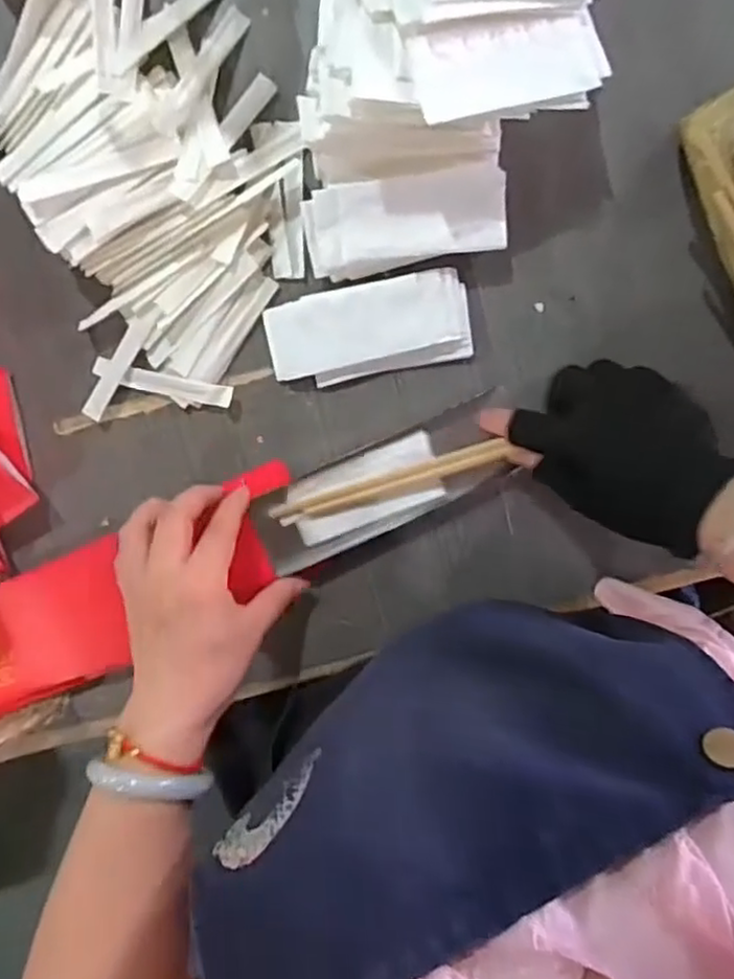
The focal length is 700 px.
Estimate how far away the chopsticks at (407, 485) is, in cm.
44.5
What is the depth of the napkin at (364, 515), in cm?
45.1
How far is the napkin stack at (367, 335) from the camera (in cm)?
43.8
